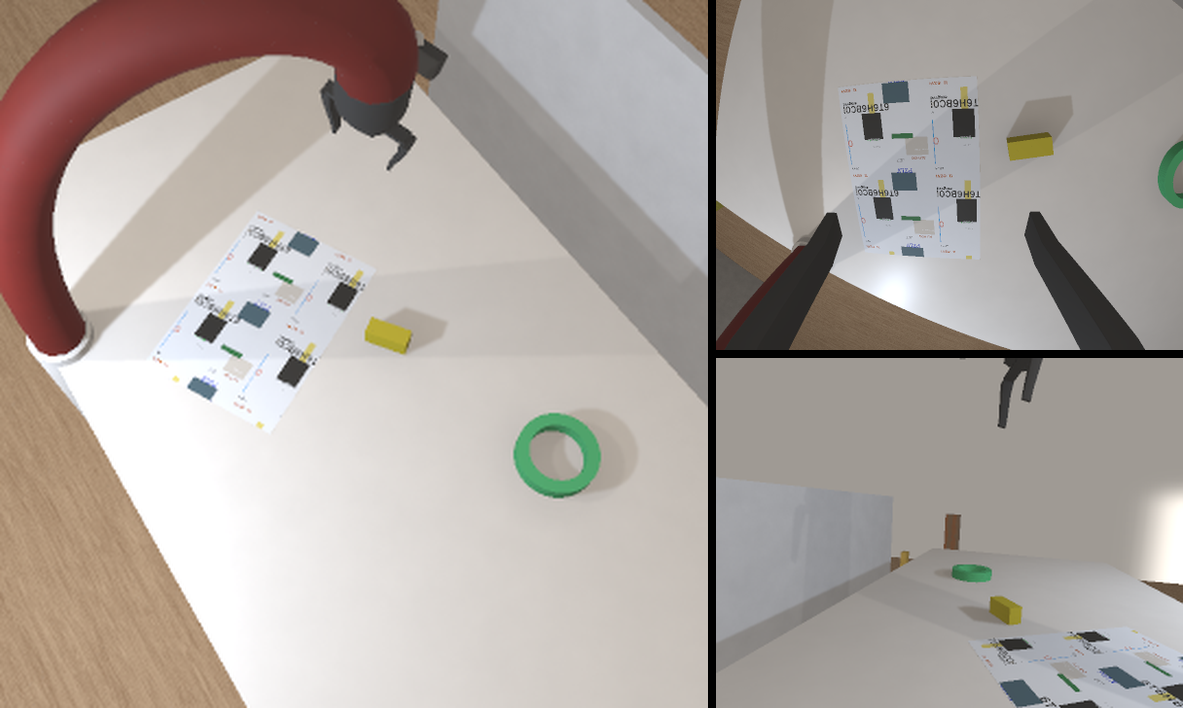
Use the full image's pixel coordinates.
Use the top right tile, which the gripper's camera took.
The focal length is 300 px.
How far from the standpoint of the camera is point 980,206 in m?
0.456

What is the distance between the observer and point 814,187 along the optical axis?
0.488 meters

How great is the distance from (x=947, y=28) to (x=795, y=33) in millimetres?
247

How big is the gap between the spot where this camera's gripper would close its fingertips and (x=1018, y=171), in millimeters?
340

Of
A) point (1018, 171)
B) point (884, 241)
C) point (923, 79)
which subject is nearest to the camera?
point (923, 79)

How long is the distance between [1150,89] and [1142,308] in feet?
1.448

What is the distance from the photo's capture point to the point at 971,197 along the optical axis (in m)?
0.453

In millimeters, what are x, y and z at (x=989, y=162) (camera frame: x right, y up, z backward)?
(57, 18, -430)

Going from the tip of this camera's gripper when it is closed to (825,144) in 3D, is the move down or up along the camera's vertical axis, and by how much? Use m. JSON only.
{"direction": "up", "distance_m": 0.069}

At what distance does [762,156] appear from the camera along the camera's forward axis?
48.3 centimetres

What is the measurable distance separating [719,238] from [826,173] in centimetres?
216.2

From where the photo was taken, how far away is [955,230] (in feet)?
1.565

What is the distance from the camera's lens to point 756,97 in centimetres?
44.2

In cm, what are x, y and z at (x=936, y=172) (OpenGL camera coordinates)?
(-2.0, 0.4, -44.6)

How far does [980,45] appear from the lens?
37.3 centimetres

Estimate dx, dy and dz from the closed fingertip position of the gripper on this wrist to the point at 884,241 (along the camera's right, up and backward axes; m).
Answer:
(-0.108, -0.099, -0.400)

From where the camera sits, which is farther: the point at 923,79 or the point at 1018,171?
the point at 1018,171

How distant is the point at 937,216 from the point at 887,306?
152.0 centimetres

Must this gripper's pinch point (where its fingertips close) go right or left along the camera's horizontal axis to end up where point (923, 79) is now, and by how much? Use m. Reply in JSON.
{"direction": "left", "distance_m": 0.029}

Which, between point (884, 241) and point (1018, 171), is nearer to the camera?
point (1018, 171)

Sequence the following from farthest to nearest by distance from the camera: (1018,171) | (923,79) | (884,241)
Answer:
(884,241)
(1018,171)
(923,79)

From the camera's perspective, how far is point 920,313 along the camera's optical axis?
0.561m

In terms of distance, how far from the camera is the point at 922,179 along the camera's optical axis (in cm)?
45.3

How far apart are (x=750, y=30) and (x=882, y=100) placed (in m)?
0.292

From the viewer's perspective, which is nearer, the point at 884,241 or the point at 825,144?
the point at 825,144

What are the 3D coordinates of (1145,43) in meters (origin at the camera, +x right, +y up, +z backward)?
(0.283, 0.186, -0.333)

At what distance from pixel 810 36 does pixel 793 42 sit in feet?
0.118
